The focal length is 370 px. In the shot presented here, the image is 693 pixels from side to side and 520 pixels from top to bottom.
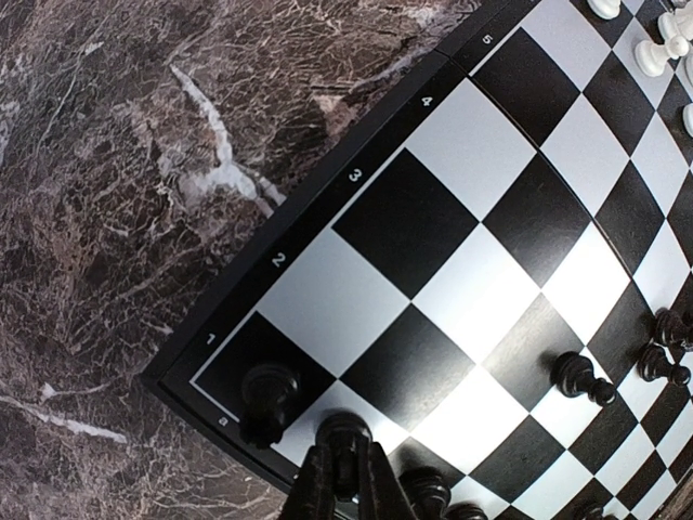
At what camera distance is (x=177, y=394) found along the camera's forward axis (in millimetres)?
106

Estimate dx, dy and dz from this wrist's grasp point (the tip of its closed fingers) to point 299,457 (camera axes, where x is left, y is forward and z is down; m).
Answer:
(0.015, 0.017, 0.010)

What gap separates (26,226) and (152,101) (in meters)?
0.07

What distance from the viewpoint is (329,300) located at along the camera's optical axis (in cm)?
10.5

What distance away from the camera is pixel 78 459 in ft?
0.40

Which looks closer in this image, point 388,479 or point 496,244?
point 388,479

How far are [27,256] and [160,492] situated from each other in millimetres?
113

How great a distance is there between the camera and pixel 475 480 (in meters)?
0.11

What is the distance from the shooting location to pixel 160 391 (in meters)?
0.10

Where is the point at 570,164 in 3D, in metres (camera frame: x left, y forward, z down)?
(-0.078, 0.105, -0.032)

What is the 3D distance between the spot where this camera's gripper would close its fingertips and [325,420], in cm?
1.8

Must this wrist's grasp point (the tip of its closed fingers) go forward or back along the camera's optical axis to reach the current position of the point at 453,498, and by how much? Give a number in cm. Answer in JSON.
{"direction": "forward", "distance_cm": 2.2}

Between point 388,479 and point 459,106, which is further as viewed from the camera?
point 459,106

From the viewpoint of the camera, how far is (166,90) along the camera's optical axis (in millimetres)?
111

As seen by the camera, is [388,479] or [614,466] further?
[614,466]

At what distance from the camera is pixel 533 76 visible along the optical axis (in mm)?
101

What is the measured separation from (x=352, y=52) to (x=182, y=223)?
82mm

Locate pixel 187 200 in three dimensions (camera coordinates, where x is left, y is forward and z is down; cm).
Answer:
(5.0, 11.6, -2.0)

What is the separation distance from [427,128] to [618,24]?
107 millimetres

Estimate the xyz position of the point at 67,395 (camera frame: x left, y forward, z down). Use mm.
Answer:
(113, 120, 56)

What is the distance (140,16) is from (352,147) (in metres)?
0.10

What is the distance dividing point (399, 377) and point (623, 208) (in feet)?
0.33

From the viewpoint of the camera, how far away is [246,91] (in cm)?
11.3

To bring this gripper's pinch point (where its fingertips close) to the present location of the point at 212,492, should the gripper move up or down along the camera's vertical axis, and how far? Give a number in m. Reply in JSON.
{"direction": "down", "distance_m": 0.041}

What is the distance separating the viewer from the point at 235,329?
0.342 ft
